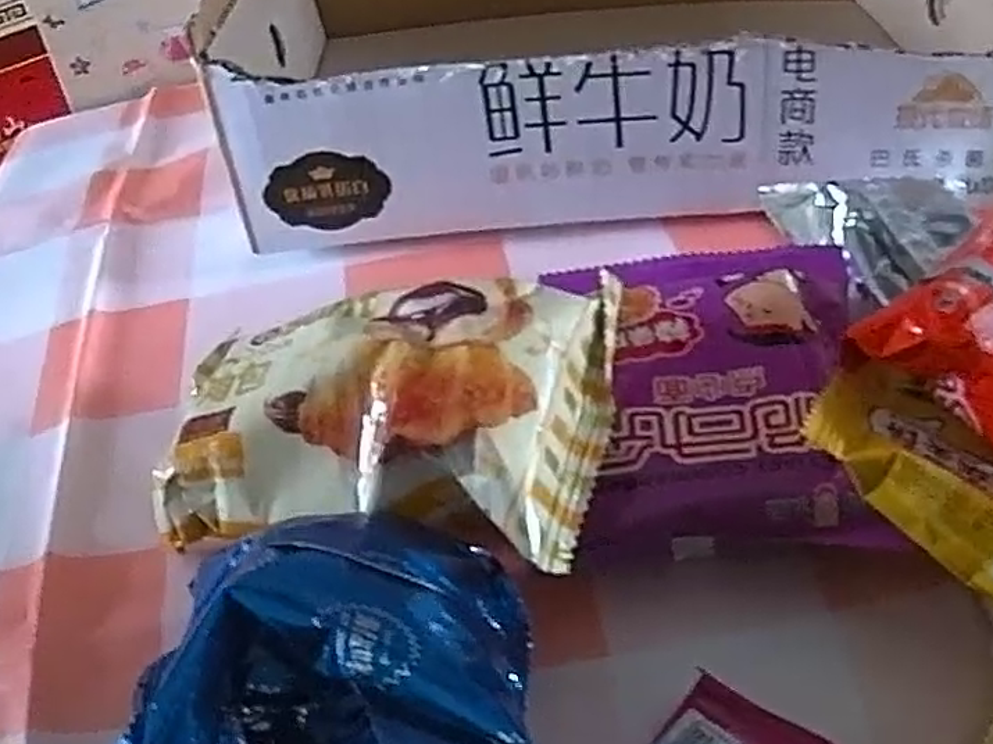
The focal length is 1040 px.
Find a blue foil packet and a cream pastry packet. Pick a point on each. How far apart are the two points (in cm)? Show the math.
Blue foil packet: at (325, 685), depth ≈ 18.5 cm
Cream pastry packet: at (396, 408), depth ≈ 22.7 cm
Gap across the image ≈ 5.6 cm
Depth gap = 22.7 - 18.5 = 4.2 cm
Total distance = √(gap across the image² + depth gap²) = √(5.6² + 4.2²) = 7.0 cm
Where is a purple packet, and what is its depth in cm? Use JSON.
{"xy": [728, 422], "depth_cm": 23.7}
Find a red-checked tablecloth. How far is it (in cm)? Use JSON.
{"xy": [7, 449], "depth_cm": 32.2}
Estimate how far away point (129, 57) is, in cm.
48.6
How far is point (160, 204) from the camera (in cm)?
39.9
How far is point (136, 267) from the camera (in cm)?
37.3
